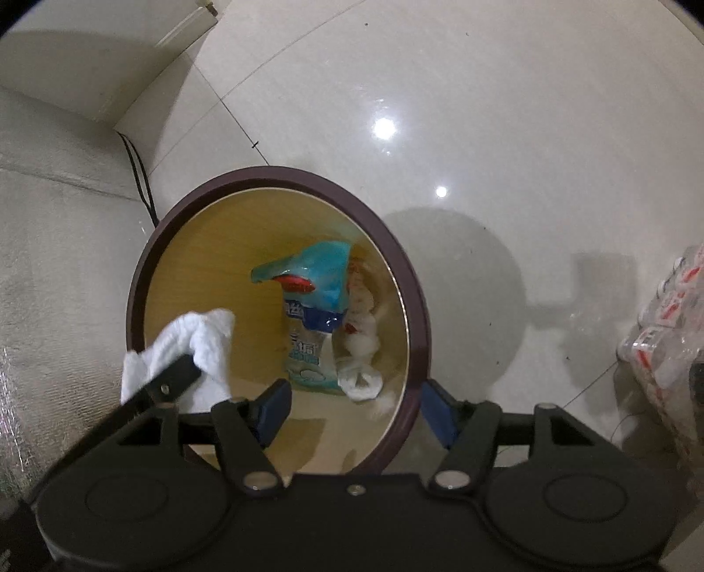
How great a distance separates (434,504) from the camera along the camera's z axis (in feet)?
0.165

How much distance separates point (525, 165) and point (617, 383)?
353 mm

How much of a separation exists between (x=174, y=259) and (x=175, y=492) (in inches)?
9.92

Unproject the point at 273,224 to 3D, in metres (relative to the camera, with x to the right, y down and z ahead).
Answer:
(-0.078, -0.074, 0.287)

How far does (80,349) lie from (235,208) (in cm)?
24.7

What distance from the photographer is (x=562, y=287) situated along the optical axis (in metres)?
0.395

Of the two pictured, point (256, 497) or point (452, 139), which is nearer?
point (256, 497)

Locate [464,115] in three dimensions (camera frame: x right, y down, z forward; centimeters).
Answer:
(16.1, -29.0, 42.3)

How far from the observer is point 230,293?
0.338 meters

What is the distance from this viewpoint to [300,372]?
1.333 feet

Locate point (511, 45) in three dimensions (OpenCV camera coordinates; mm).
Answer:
(271, -463, 396)

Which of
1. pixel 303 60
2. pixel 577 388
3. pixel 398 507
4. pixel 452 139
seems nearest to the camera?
pixel 398 507

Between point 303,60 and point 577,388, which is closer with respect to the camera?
point 577,388

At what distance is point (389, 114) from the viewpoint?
45.0 cm

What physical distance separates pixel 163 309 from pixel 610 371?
568 millimetres

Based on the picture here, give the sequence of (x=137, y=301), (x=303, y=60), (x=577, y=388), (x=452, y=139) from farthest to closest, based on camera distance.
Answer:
(x=303, y=60), (x=452, y=139), (x=577, y=388), (x=137, y=301)

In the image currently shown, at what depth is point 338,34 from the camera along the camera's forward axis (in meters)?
0.468

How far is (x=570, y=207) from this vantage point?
389mm

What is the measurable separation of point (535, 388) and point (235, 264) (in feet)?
1.364

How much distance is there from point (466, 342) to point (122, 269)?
0.508 metres

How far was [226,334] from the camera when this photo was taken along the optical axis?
0.202 meters

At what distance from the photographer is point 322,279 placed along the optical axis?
0.321m

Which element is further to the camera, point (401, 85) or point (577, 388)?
point (401, 85)
